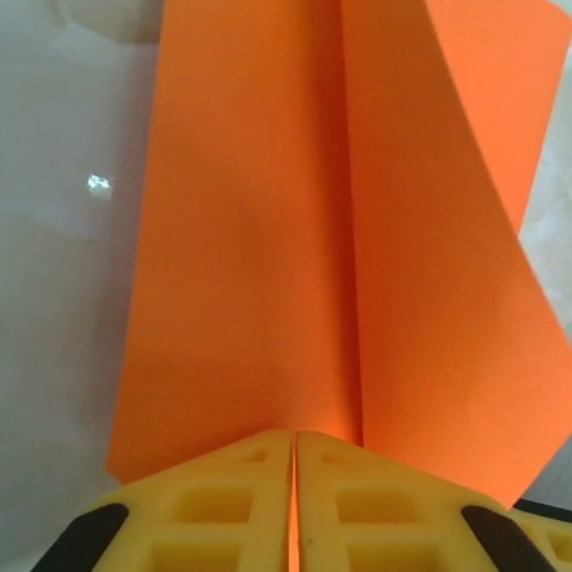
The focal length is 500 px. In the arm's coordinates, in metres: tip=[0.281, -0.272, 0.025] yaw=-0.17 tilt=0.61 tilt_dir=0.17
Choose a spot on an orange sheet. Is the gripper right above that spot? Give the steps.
Orange sheet: at (312, 116)
Going straight down, the gripper lands at: (268, 429)
Gap right in the picture ≈ 0.009 m
Gap up in the picture ≈ 0.061 m
Picture right, in the arm's axes = (cos(yaw), sin(yaw)) = (cos(-0.17), sin(-0.17)) = (0.986, -0.169)
Picture up, in the arm's axes = (-sin(yaw), cos(yaw)) = (0.169, 0.986)
Move = gap right * picture right + gap up * picture up = 0.009 * (0.986, -0.169) + 0.061 * (0.169, 0.986) = (0.019, 0.059) m
New position = tip + move = (0.281, -0.272) + (0.019, 0.059) = (0.300, -0.213) m
Length of the move = sqrt(0.019^2 + 0.059^2) = 0.062 m
Lined up (within 0.02 m)? 0.062 >= 0.02, so no
